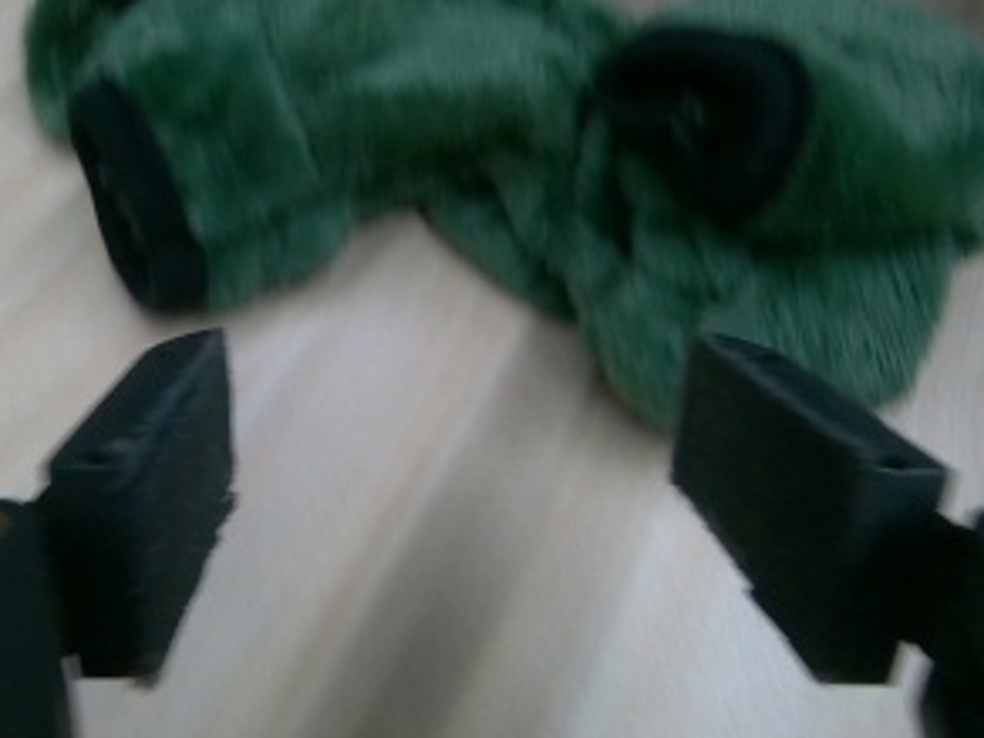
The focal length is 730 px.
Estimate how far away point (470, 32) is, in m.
0.171
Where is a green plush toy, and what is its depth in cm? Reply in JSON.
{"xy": [736, 166], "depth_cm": 13.3}
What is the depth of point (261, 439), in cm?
15.7
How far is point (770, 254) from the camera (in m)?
0.139
